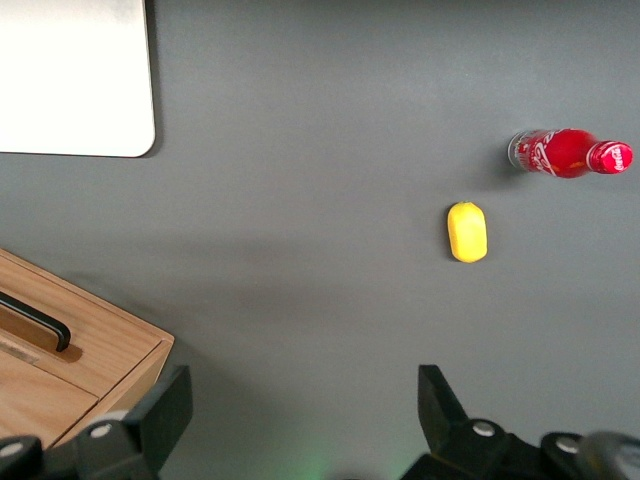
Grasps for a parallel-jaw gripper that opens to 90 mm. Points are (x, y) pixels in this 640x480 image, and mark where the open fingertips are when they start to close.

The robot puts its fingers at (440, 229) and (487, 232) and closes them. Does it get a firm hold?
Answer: Yes

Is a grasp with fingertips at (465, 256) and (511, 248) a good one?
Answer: No

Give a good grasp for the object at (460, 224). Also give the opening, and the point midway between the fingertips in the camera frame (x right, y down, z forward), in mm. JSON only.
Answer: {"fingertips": [[440, 233], [488, 226]], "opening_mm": 64, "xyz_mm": [188, -14, 518]}

